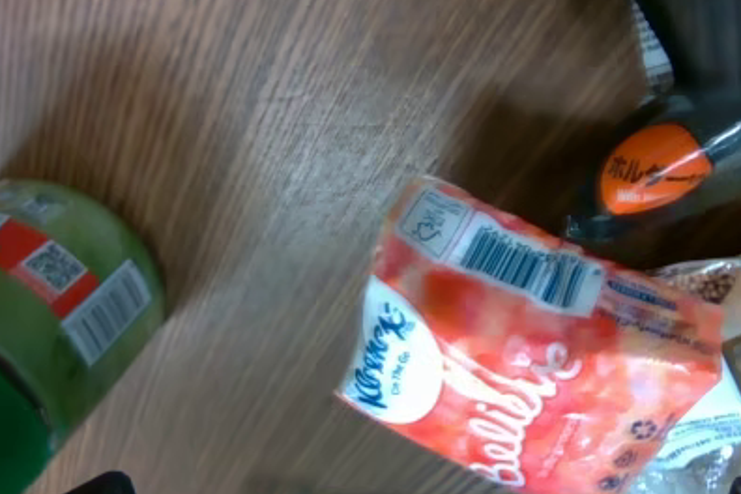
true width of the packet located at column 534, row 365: 6.7cm
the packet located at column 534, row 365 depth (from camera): 11.7cm
